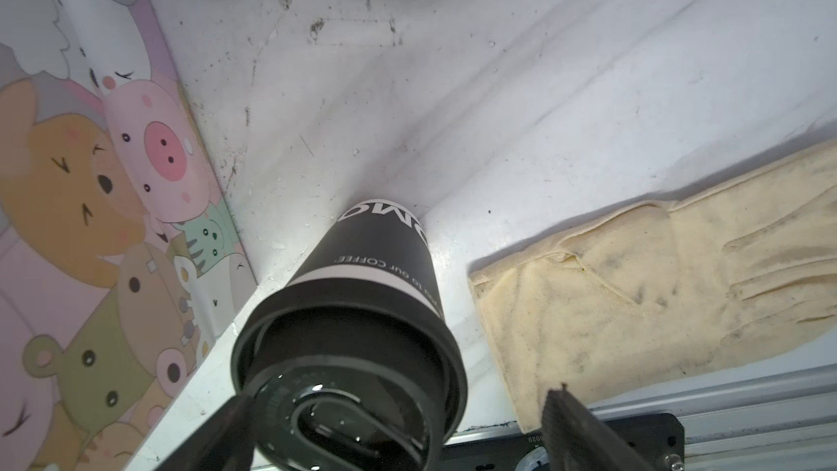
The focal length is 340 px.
After a horizontal flip of the image, would the glove at (679, 278) sit on the left side of the coffee cup at (378, 258)? -> yes
Sorting items by how far they are from the camera, closest first, does the glove at (679, 278) come after the coffee cup at (378, 258)? -> yes
Does moving the glove at (679, 278) leftward, as the camera sees it, eat into the gap between it and the coffee cup at (378, 258)? -> yes
